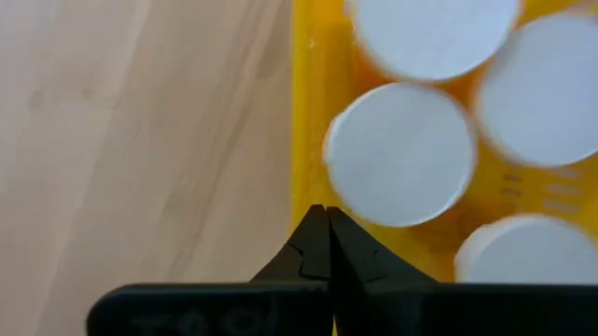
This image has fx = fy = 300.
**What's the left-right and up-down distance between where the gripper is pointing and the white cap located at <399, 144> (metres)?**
It needs 0.021 m to the right and 0.031 m up.

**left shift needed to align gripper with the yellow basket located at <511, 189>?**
No.

